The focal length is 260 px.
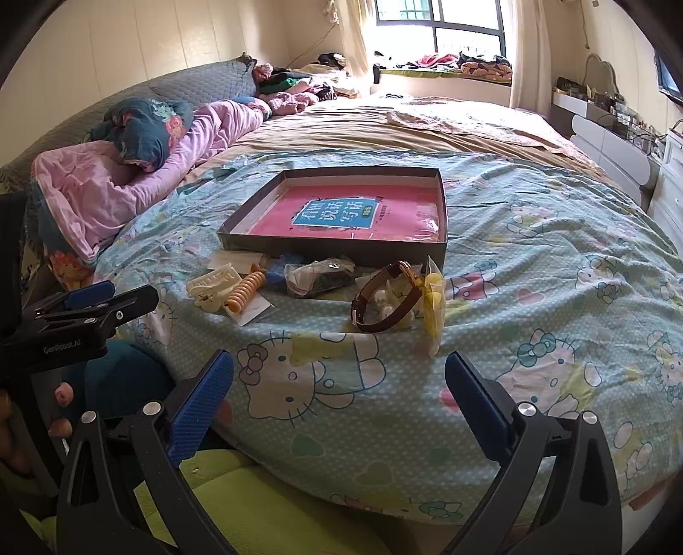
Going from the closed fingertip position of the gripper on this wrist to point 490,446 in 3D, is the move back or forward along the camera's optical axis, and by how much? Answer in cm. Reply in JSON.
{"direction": "back", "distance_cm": 6.6}

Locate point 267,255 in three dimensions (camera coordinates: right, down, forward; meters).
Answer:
(-0.095, -0.033, 0.337)

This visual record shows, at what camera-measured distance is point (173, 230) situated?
1.534ft

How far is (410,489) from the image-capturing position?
0.150 metres

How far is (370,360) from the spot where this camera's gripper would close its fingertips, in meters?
0.090

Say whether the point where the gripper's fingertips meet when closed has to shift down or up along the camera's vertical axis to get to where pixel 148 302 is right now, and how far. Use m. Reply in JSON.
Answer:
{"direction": "up", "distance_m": 0.021}

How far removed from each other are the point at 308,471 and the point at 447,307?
20.4 centimetres

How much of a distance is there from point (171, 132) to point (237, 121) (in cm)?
49.3

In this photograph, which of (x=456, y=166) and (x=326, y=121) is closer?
(x=456, y=166)

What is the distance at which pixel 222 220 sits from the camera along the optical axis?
1.447ft

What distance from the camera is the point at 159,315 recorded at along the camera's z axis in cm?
29.8

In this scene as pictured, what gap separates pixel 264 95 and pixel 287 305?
2327 mm

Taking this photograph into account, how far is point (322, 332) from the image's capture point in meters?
0.231

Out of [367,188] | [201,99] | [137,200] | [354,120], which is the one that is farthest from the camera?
[201,99]

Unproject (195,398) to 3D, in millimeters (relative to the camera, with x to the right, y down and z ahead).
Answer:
(-51, 41, 75)

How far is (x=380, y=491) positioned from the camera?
0.158m

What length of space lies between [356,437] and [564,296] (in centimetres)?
26.5

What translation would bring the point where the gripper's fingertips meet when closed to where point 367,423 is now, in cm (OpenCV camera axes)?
(2.1, 7.5, 5.3)

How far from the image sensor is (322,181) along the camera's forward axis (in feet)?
1.576

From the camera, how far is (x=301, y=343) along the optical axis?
8.84 inches

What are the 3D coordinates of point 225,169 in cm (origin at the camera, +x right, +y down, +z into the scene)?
(-33.5, -32.8, 67.2)

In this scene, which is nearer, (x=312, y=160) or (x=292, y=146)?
(x=312, y=160)

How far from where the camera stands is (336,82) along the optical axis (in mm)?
1911

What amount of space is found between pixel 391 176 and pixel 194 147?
2.532 ft

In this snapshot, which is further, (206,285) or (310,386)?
(206,285)

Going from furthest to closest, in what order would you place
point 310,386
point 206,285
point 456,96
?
point 456,96, point 206,285, point 310,386

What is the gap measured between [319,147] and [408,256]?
59.1cm
